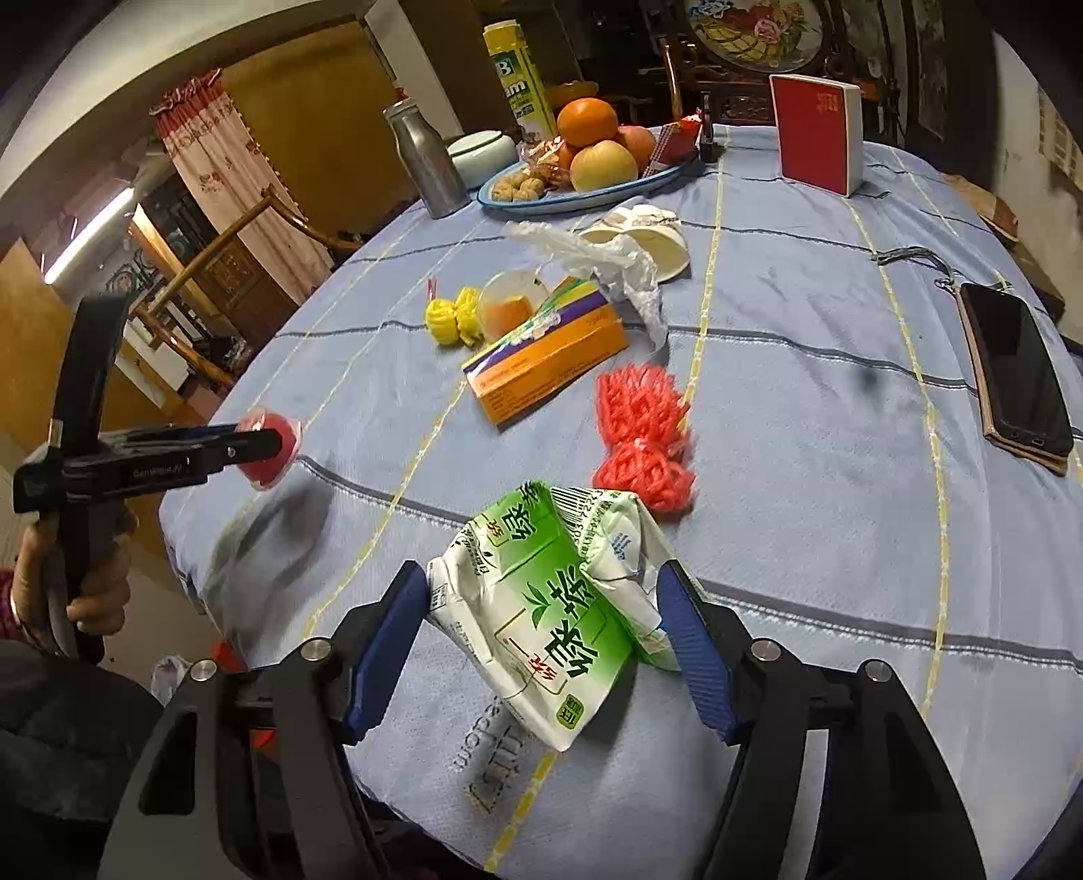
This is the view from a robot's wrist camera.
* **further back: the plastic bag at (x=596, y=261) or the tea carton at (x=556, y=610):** plastic bag
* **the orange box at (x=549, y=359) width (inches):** 2
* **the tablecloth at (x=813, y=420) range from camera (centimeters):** 19
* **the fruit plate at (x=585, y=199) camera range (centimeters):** 40
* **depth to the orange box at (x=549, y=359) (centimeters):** 25
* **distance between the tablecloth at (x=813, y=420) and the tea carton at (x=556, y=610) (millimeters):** 171
